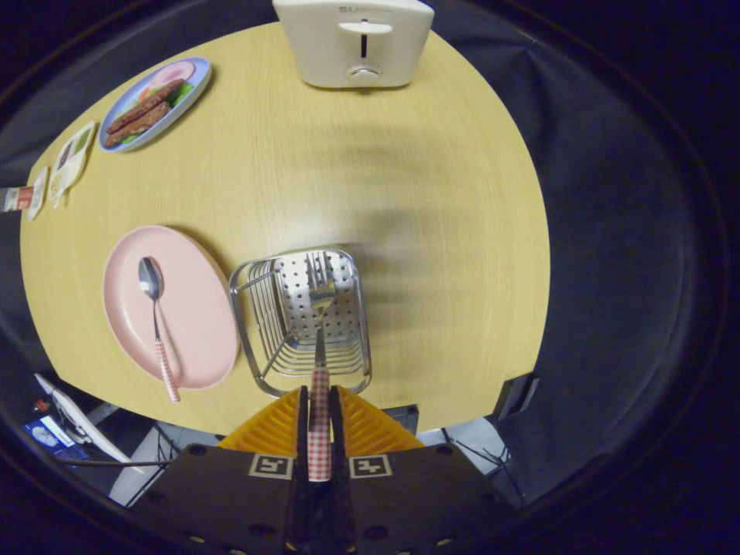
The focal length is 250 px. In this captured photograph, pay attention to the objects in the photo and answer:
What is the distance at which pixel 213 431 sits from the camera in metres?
0.234

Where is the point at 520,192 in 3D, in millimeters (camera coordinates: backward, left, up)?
(-236, -184, 113)

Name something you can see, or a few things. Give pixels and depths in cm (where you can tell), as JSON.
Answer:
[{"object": "wire holder", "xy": [300, 320]}, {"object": "pink plate", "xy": [198, 308], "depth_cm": 20.7}]

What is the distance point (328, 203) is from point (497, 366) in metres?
0.287

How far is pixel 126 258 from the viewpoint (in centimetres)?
17.5

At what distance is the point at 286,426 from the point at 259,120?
0.297 metres

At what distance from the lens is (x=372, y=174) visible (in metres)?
0.217

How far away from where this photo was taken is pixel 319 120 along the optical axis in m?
0.200

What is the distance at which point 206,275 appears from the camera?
0.202 m

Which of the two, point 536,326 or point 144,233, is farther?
point 536,326

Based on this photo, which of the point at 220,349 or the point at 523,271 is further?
the point at 523,271

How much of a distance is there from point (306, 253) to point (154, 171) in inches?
8.93

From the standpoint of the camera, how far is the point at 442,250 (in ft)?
0.768

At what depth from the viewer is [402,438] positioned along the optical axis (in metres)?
0.082

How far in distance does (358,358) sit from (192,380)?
0.647 feet

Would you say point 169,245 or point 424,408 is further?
point 424,408

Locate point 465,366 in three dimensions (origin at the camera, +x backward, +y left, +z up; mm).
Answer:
(-253, -114, -114)

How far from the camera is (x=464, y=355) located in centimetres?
25.1
